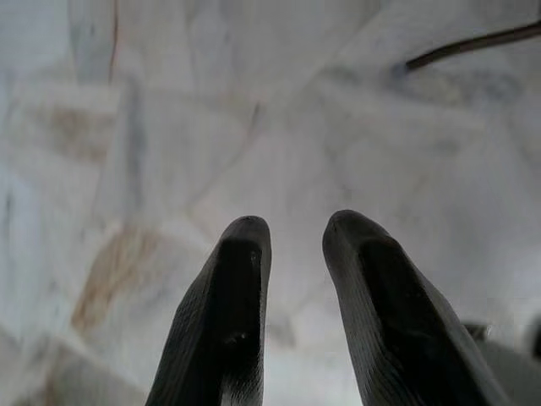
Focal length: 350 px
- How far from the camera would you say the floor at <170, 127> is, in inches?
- about 32.4 in
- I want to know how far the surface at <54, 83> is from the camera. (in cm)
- about 90.8 cm
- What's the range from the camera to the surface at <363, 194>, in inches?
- about 26.7 in
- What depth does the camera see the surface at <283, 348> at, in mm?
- about 669 mm
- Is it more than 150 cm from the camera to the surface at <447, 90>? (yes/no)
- no
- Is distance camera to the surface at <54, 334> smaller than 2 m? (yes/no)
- yes
